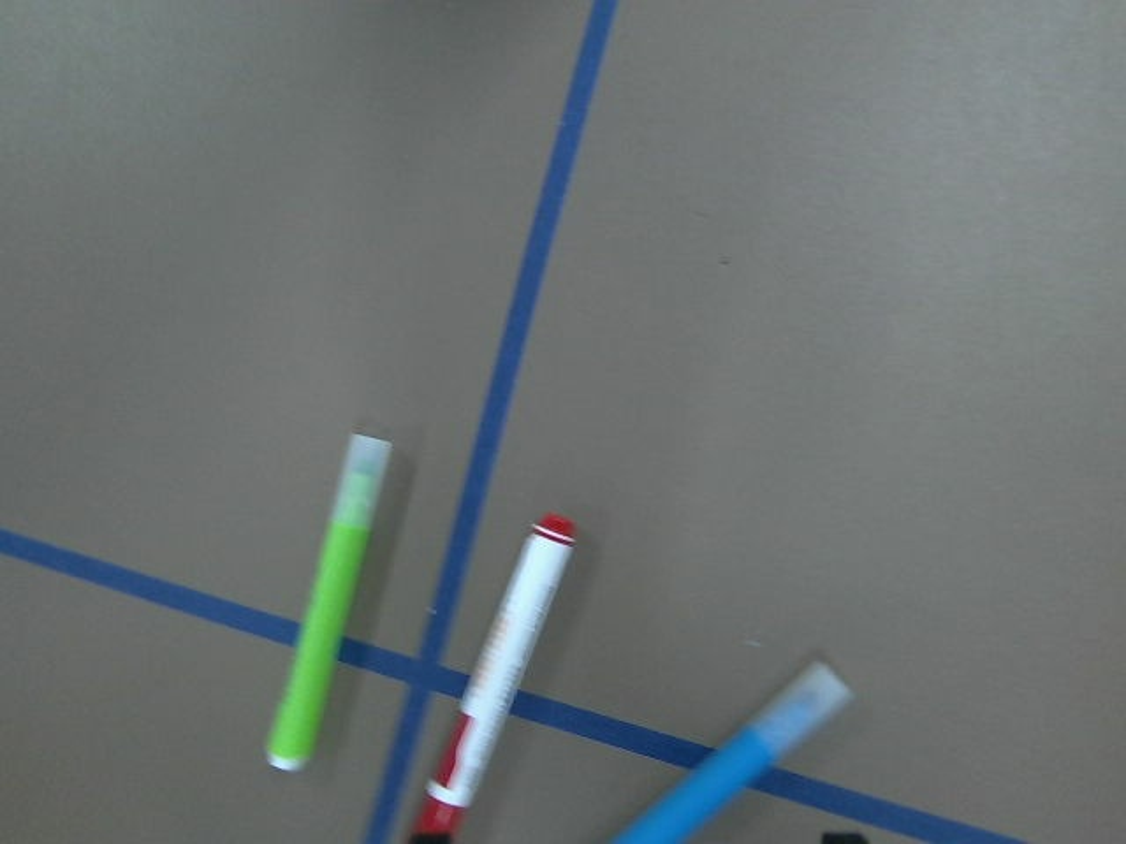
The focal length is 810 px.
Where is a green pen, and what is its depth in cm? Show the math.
Location: (299, 716)
Opposite edges: (284, 768), (374, 439)
Size in the image = √((374 − 284)² + (768 − 439)²) = 341 px
True size ≈ 13.1 cm
Depth = focal length × true size / size in the image = 810 × 13.1 / 341 = 31.1 cm
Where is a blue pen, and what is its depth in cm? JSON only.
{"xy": [818, 693], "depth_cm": 29.0}
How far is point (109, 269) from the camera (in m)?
0.356
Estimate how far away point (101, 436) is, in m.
0.348
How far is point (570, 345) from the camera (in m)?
0.325
